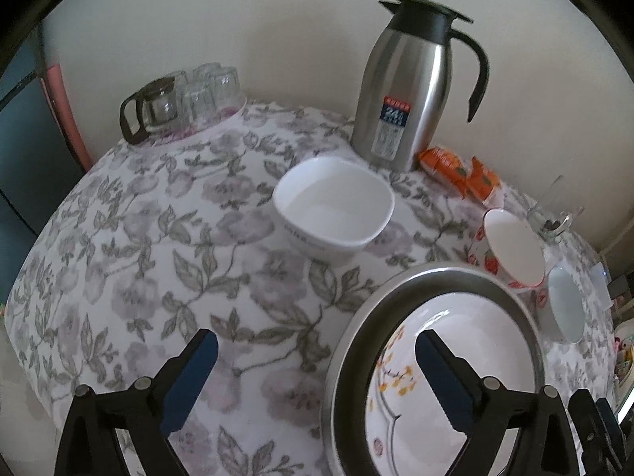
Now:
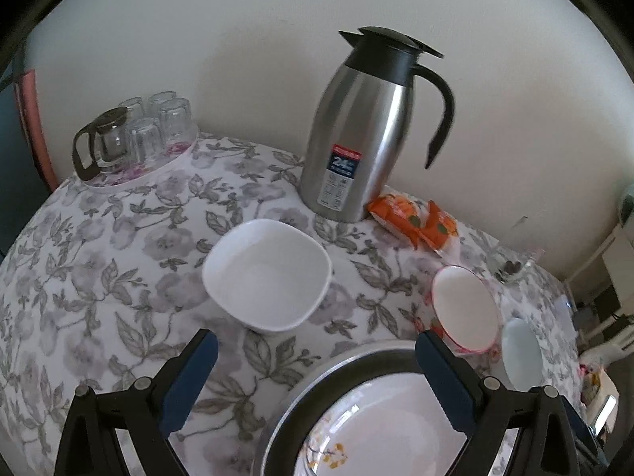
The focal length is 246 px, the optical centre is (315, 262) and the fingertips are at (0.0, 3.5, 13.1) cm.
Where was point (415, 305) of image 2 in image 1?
[467, 246]
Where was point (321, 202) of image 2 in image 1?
[375, 151]
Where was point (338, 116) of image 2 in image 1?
[387, 72]
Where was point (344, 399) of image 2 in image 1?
[415, 313]
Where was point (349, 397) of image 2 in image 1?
[421, 311]
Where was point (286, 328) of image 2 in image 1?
[356, 244]
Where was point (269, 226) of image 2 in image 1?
[332, 163]
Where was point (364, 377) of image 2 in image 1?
[433, 292]
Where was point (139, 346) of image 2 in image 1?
[197, 280]
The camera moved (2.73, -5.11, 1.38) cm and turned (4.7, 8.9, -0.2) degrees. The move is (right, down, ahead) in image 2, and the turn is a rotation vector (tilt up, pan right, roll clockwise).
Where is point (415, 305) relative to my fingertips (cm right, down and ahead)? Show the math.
Match in image 1: (467, 246)
Lens distortion: too large to triangulate
Depth by eye ~ 30.1 cm
Right of the camera ~ 13.3 cm
Down from the camera ~ 5.6 cm
From the fingertips = (right, down, depth) - fingertips = (13.3, 5.6, 30.1) - (0.0, 3.5, 13.1) = (13.3, 2.1, 17.0) cm
Would the fingertips close on that exact spot? no
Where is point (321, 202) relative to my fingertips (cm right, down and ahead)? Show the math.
Match in image 1: (375, 151)
Lens distortion: too large to triangulate
Depth by eye ~ 34.0 cm
Right of the camera ~ 0.9 cm
Down from the camera ~ -8.6 cm
From the fingertips = (right, down, depth) - fingertips = (0.9, -8.6, 34.0) - (0.0, 3.5, 13.1) = (0.9, -12.1, 20.9) cm
Would the fingertips close on that exact spot? no
